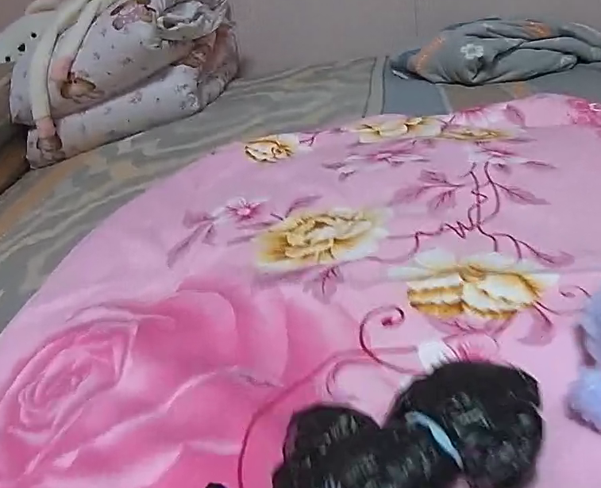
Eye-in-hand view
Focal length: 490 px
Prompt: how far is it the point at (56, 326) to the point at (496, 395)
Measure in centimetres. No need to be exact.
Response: about 33 centimeters

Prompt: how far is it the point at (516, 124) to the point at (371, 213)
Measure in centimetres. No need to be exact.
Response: about 32 centimeters

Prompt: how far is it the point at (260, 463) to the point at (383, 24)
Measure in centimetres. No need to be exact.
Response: about 153 centimeters

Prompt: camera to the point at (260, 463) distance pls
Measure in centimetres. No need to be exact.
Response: about 21 centimeters

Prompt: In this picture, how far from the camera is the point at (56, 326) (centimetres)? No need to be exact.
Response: about 36 centimeters

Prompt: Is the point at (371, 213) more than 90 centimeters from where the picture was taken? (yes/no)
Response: no

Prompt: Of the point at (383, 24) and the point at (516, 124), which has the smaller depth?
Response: the point at (516, 124)

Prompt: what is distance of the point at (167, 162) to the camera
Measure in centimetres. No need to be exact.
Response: about 94 centimeters

